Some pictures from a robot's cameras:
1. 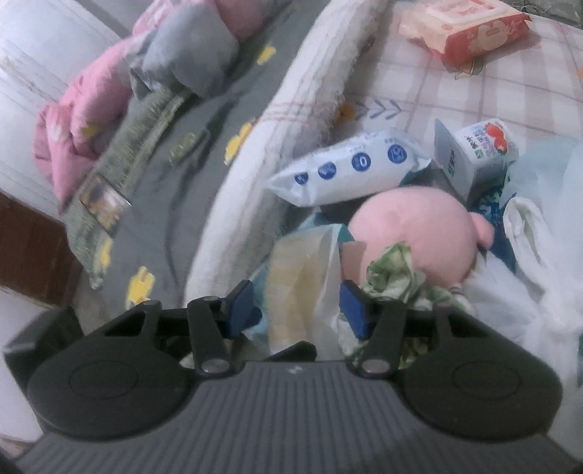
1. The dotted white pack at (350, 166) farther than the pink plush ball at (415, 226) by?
~31 millimeters
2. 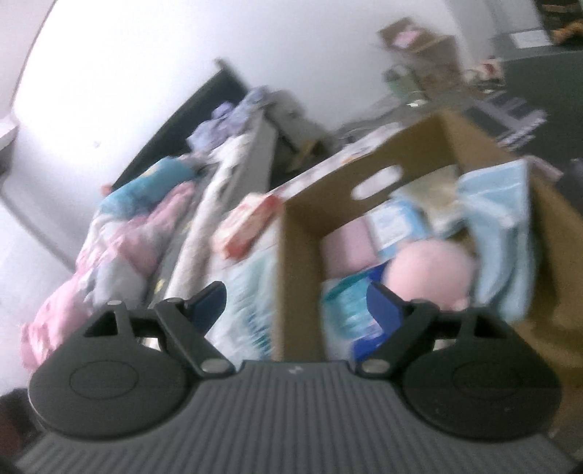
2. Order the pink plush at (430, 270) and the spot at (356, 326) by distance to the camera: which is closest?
the pink plush at (430, 270)
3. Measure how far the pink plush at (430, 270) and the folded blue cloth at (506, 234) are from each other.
~85 millimeters
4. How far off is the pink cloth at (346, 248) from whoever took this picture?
~399 millimeters
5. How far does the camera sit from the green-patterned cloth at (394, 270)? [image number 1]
~127 millimeters
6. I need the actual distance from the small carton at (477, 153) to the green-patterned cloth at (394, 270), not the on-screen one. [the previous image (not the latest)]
~130 millimeters
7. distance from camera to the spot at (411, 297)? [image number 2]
~246 millimeters
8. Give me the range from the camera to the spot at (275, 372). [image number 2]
~55 millimeters
